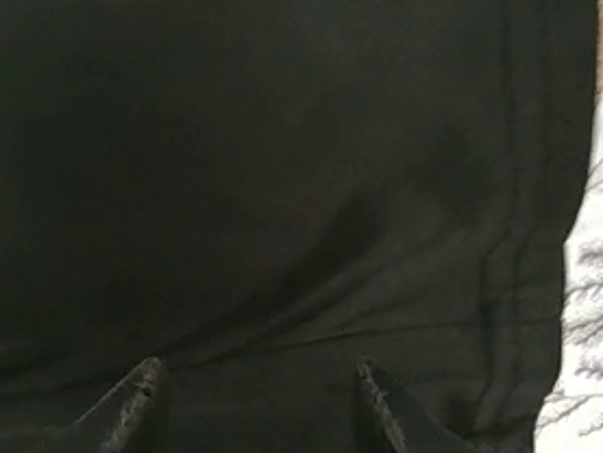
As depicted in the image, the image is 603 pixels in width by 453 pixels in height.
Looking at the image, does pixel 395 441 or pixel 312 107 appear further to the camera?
pixel 312 107

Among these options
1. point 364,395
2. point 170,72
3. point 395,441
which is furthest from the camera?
point 170,72

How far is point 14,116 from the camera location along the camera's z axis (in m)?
0.170

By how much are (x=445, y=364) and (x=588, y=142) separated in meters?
0.061

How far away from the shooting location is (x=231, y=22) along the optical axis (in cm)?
17.2

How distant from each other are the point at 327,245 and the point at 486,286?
40 millimetres

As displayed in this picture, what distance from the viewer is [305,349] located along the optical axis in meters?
0.198

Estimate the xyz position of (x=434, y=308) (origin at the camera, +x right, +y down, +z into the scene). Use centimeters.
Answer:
(3.1, 1.9, 20.0)

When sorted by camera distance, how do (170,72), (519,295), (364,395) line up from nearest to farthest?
(364,395), (170,72), (519,295)

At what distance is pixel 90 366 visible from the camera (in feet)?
0.625

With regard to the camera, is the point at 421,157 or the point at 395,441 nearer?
the point at 395,441

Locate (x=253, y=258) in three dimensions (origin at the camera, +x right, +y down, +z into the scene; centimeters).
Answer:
(-1.1, 0.7, 18.8)

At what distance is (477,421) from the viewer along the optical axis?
211 millimetres

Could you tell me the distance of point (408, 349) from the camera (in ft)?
0.665

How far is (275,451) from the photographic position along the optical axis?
20.6 cm

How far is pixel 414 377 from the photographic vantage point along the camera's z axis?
206mm

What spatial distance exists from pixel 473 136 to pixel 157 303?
0.256 ft

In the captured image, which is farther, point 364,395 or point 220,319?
point 220,319

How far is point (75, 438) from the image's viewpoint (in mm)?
103

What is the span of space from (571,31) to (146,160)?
0.093 meters

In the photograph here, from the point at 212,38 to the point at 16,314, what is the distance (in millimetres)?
73

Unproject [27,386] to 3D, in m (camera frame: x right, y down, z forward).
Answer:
(-0.062, 0.036, 0.190)

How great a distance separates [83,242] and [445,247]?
80 mm
